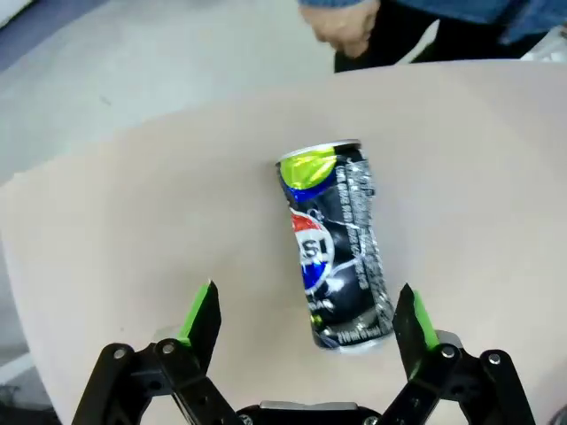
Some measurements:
Behind the dark blue can at pixel (341, 243), at a greater camera distance, sits the point at (270, 227), by 3 centimeters.
The picture puts the point at (15, 243) at a depth of 20 centimeters.
From the point at (508, 183) to the dark blue can at pixel (341, 243) it is 16 centimeters.
Seen from the camera, the point at (506, 264) lies at a depth of 21 centimeters.
Along the camera's viewing axis, the point at (434, 116) is 21 centimeters out.
The point at (508, 183) is at a depth of 21 centimeters.
The point at (15, 243) and the point at (61, 336) sit about 9 centimeters from each other.
Measured in 3D, the distance from the point at (434, 116) to the point at (101, 189) is 25 centimeters.
